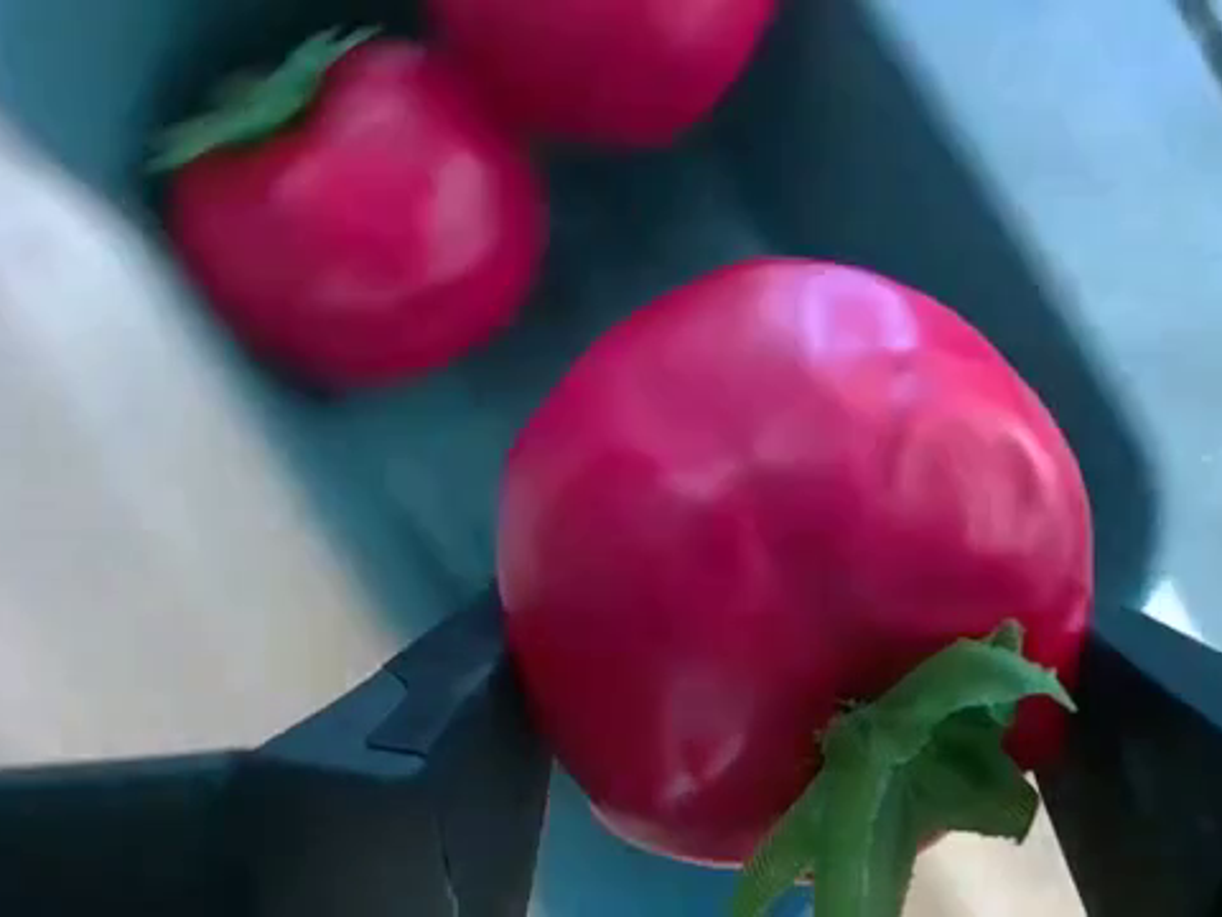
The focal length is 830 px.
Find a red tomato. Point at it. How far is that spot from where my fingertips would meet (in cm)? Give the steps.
Where the fingertips would meet: pixel (807, 599), depth ≈ 10.9 cm
Red tomato: pixel (790, 548), depth ≈ 7.1 cm
Ahead = object depth − fingertip depth = 7.1 − 10.9 = -3.8 cm
Right of the fingertips ≈ -0.5 cm
Down from the fingertips ≈ -1.1 cm
Straight-line distance = √(ahead² + right² + down²) = √((-3.8)² + (-0.5)² + (-1.1)²) = 4.0 cm
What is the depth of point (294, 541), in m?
0.197
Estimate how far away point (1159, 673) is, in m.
0.074
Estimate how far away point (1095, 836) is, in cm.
8.3
